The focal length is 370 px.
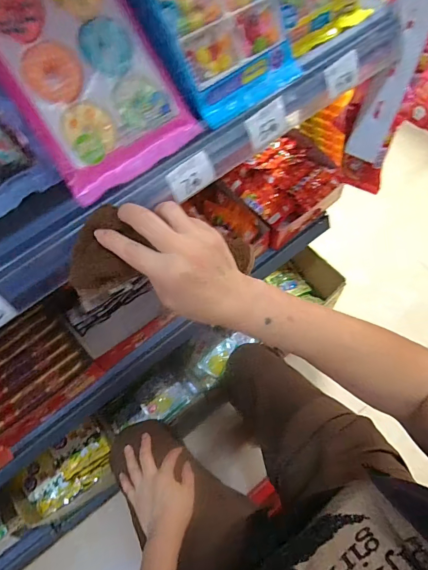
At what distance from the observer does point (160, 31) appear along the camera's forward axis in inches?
14.70

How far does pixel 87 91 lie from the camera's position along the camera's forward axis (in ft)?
1.172

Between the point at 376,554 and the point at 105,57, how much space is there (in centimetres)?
45.9

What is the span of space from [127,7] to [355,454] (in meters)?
0.620

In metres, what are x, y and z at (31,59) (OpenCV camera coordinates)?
(-0.158, -0.192, 0.341)

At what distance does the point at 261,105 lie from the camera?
425 millimetres

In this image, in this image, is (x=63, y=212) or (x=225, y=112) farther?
(x=225, y=112)

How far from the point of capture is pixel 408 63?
1.668 ft

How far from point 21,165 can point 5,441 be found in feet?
1.420

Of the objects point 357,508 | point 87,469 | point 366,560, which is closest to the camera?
point 366,560

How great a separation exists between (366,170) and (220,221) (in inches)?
10.33

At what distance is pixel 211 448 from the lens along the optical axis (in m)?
1.091

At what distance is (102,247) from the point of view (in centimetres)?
33.6

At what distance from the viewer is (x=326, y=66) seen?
45.1cm

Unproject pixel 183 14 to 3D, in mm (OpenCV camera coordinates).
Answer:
(-29, -251, 378)

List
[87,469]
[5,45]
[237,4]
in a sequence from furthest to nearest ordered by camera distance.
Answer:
[87,469], [237,4], [5,45]

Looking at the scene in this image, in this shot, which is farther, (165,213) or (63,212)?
(63,212)

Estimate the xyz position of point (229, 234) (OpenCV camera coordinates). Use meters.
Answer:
(0.029, -0.089, 0.708)

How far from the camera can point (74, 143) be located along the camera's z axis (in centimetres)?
35.2

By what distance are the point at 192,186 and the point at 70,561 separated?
1.077 metres

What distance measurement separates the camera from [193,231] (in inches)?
12.84

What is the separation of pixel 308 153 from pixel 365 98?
0.800 feet

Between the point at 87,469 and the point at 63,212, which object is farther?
the point at 87,469
